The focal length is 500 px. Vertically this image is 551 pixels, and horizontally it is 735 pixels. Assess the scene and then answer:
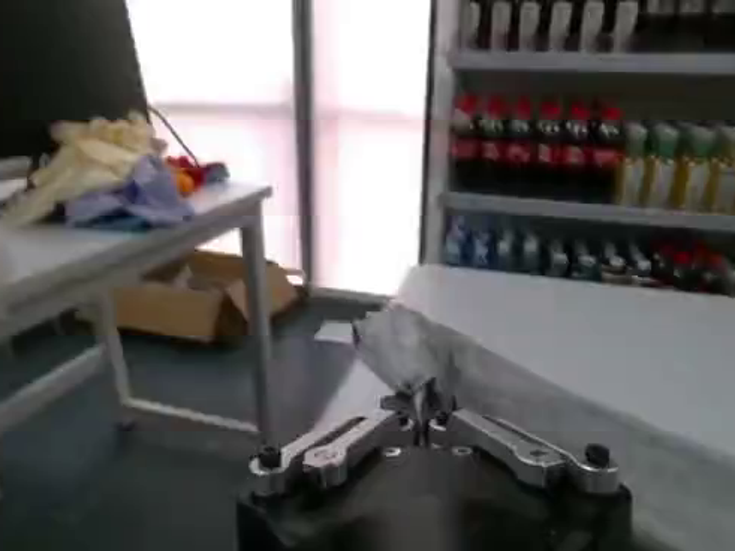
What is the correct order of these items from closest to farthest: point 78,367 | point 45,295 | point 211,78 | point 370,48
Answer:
1. point 45,295
2. point 78,367
3. point 370,48
4. point 211,78

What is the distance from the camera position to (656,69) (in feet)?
3.69

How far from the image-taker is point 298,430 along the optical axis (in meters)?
1.47

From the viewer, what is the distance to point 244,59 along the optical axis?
205.9cm

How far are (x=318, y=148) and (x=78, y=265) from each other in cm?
153.6

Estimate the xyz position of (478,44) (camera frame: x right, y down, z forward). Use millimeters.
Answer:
(286, -593, 1259)

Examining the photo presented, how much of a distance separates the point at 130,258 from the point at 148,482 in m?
0.81

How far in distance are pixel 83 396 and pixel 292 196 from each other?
43.60 inches

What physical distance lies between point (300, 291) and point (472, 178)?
1.18 metres

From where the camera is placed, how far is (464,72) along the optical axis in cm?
154.9

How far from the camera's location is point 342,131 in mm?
2027

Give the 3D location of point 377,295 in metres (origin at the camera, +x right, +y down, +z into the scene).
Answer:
(0.050, 0.092, 2.223)

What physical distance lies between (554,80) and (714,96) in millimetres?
458

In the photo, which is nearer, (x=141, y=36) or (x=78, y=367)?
(x=78, y=367)

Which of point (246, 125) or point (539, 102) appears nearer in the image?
point (539, 102)

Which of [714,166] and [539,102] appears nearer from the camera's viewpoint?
[714,166]

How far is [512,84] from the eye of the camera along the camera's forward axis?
151.3 cm

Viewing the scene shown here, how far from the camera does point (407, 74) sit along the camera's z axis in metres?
1.88

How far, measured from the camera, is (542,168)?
1277 mm

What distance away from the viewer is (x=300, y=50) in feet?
6.40

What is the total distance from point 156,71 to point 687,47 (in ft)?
6.60

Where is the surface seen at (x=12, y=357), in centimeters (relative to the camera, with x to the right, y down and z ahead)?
(-131.7, 30.4, 187.4)

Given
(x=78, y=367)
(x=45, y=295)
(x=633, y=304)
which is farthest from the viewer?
(x=78, y=367)
